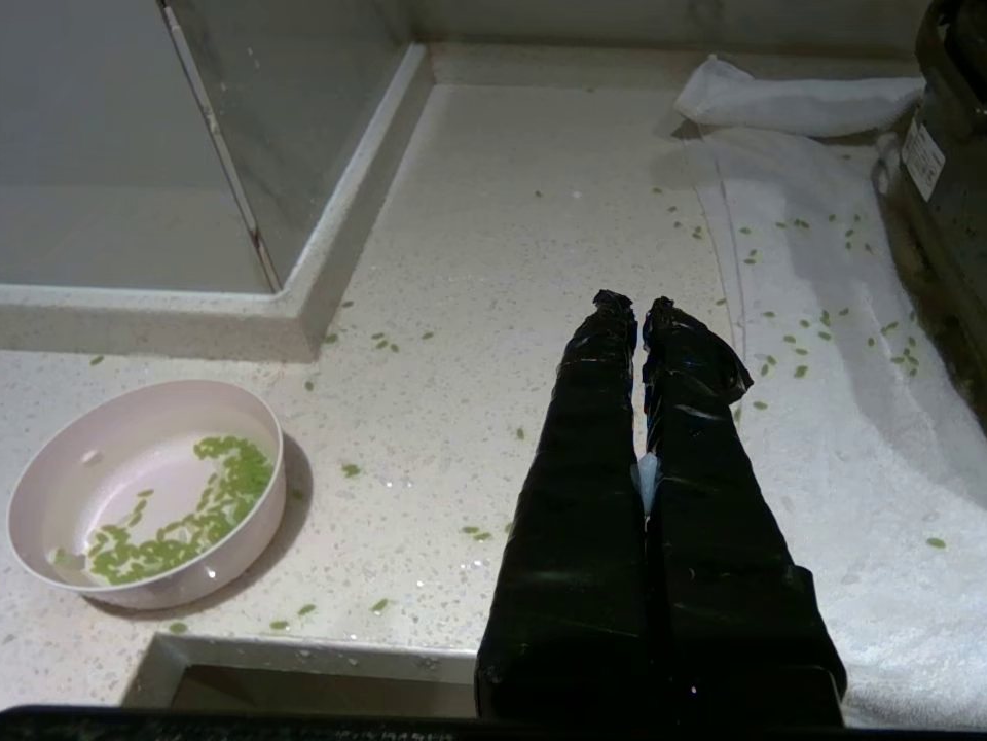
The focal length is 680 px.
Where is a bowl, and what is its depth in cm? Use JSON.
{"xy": [147, 502], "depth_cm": 33.6}
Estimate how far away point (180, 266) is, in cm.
38.8
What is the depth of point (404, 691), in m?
0.328
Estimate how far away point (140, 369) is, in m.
0.415
